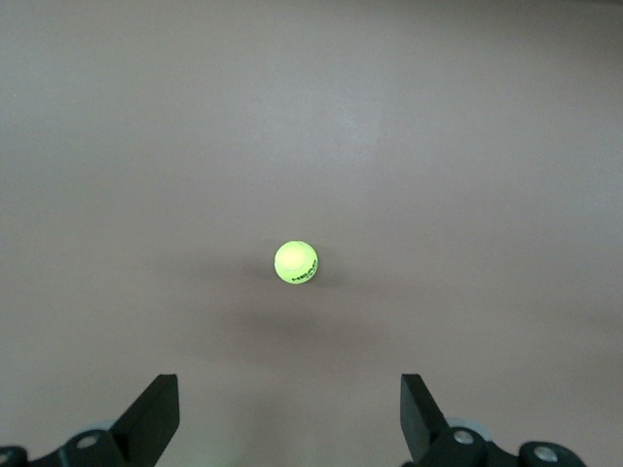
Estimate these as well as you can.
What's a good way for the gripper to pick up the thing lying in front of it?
Close both fingers gently around its sides.
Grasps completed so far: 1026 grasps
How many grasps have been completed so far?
So far, 1026 grasps have been completed.
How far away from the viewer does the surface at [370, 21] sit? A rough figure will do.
56 cm
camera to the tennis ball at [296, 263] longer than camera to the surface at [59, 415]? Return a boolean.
false
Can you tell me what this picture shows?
A yellow-green tennis ball sits on a plain grey surface, with two black gripper fingers at the bottom of the view.
